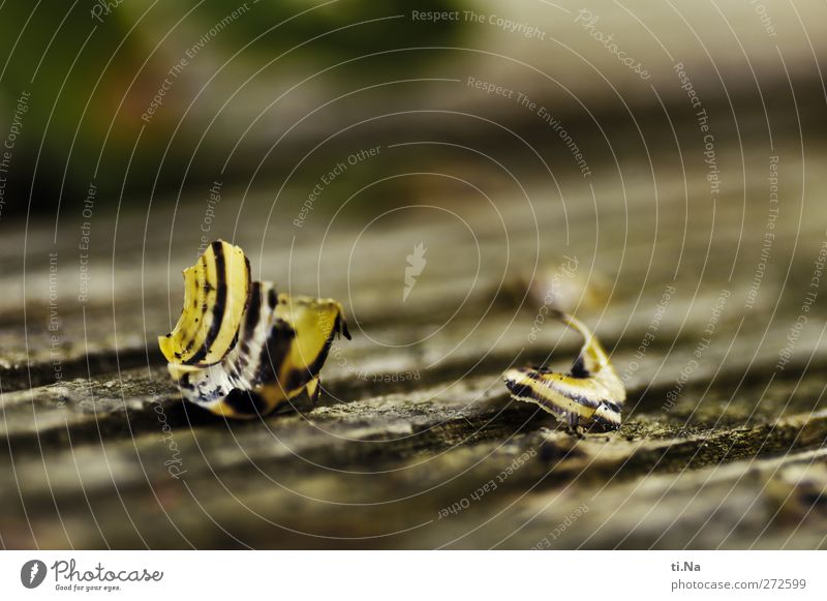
1. Is the snail shell fragment located at (247, 337) at less than 20 cm from the camera?
Yes.
2. Camera distance of pixel (516, 44) (centimetres)? Roughly is fine.
Approx. 11 cm.
3. How far into the scene is pixel (259, 253), counting from the camera (centimetres)? Roughly is fine.
Approx. 10 cm.
4. Depth estimate for pixel (711, 492), please. [centimetres] Roughly is fine.
Approx. 10 cm.
5. Judge whether pixel (714, 162) lies more than 5.5 cm away from the camera.
Yes.
